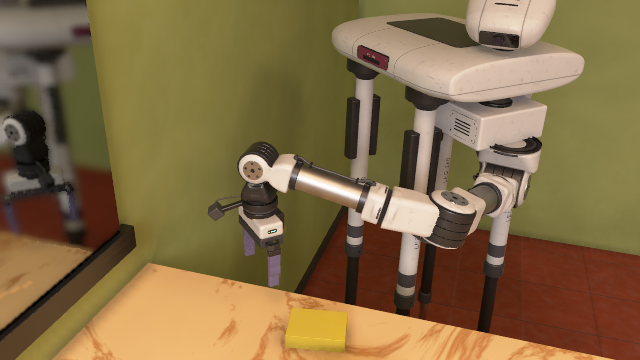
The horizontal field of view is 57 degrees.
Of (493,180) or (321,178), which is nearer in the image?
(321,178)

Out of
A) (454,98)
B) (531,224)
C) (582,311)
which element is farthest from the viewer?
(531,224)

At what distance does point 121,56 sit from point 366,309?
0.675 meters

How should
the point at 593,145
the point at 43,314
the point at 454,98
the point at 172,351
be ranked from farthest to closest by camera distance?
the point at 593,145
the point at 454,98
the point at 172,351
the point at 43,314

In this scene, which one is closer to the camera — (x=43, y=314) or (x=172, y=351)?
(x=43, y=314)

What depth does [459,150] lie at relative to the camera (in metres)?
3.029

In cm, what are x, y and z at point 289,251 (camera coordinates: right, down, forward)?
(-12.2, 28.7, 234.9)

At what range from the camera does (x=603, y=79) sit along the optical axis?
268.5 centimetres

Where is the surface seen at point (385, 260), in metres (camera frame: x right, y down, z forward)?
(0.324, 0.398, 2.896)

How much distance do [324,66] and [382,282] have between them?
103.2 centimetres

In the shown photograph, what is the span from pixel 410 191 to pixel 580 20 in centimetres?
197.5

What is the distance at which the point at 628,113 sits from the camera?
2716 mm

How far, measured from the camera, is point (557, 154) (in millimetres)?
2891

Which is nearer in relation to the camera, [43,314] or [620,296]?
[43,314]

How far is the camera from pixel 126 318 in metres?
1.126

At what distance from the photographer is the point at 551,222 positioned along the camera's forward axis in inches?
120.08

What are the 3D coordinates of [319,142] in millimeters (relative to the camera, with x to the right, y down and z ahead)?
(-2, -163, 2543)

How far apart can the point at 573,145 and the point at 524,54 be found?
1.778 m

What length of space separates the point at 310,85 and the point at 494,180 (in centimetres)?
117.4

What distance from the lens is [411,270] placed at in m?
1.504

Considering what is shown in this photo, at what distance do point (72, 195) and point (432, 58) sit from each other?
76.2 cm

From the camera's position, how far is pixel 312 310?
1.117 m

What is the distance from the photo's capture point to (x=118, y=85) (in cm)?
109.1
